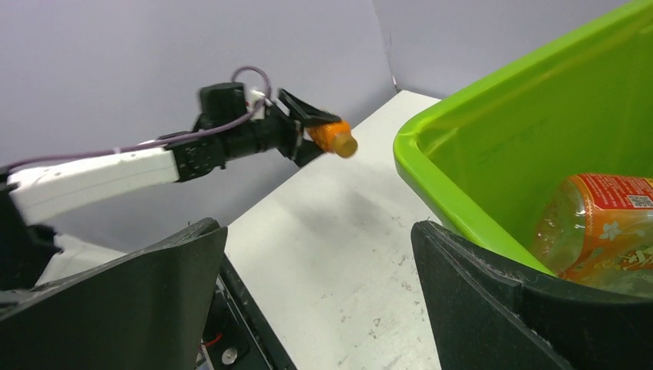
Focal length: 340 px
Query: Give the coordinates of the orange bottle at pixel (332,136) relative to where the fingertips meet when the gripper is closed, in cm, camera axes x right, y down, z forward.
Result: [1.7, -10.0, 42.8]
